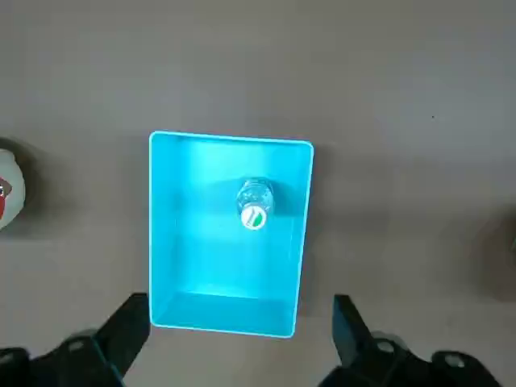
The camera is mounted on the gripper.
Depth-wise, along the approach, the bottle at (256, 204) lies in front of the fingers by 267 millimetres.
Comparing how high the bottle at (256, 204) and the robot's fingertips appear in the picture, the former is higher.
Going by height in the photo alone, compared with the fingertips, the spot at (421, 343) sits lower.
